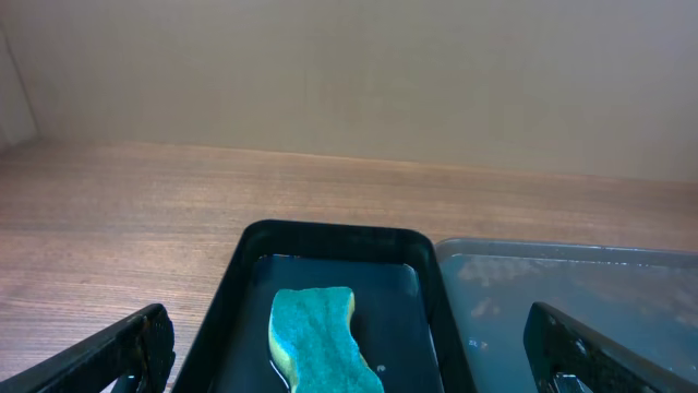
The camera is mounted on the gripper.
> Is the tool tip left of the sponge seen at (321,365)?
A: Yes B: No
B
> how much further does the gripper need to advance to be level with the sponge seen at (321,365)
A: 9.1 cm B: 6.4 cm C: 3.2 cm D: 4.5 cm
A
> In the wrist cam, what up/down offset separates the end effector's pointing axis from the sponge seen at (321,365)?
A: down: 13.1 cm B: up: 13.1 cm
A
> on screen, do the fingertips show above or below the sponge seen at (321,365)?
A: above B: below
A
